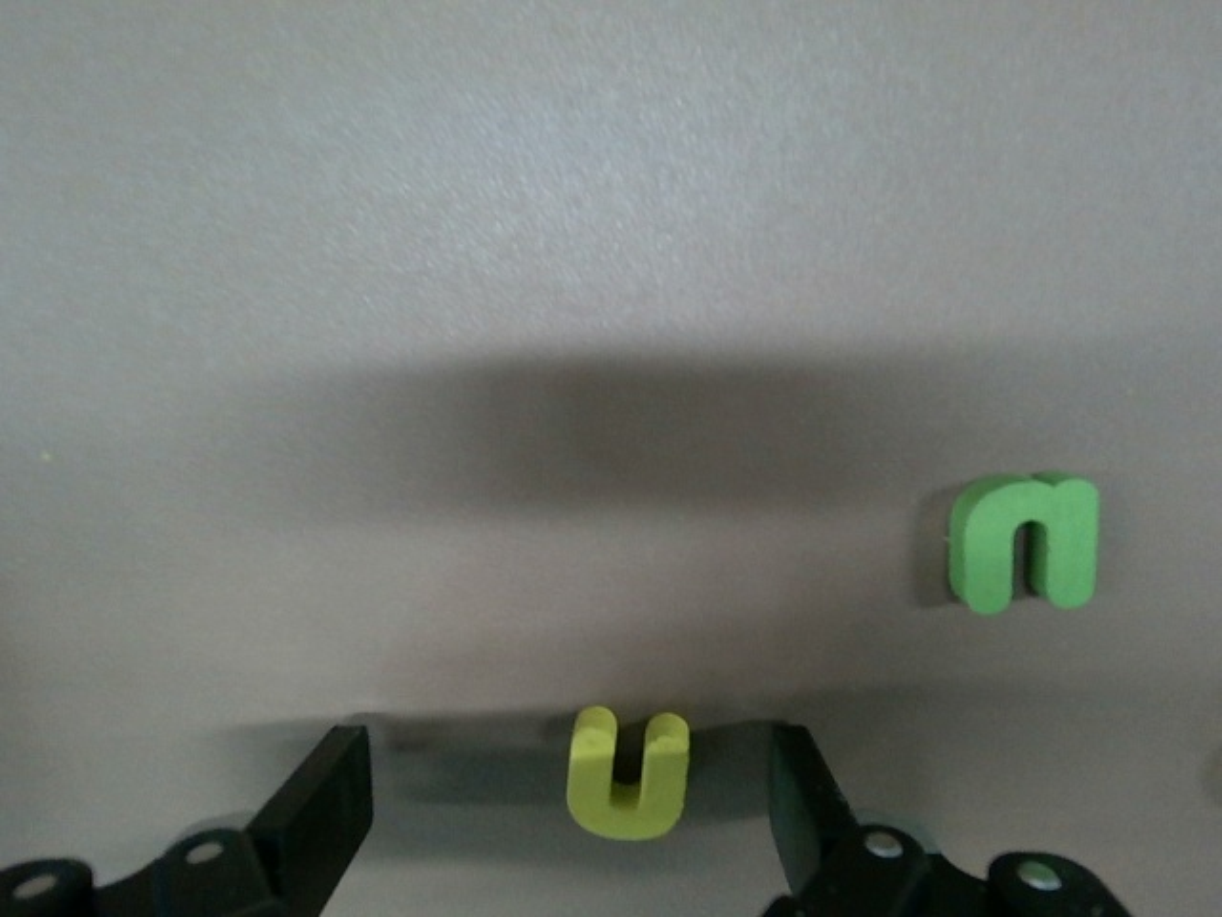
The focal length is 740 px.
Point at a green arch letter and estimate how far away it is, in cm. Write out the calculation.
Pixel: (1058, 505)
Edges: (949, 543), (1096, 543)
Size in the image = 1096 − 949 = 147 px
Real size ≈ 2.6 cm
Distance from the camera = focal length × real size ÷ size in the image = 740 × 2.6 ÷ 147 = 13.1 cm
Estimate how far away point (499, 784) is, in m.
0.15
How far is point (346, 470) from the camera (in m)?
0.14
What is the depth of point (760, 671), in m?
0.14
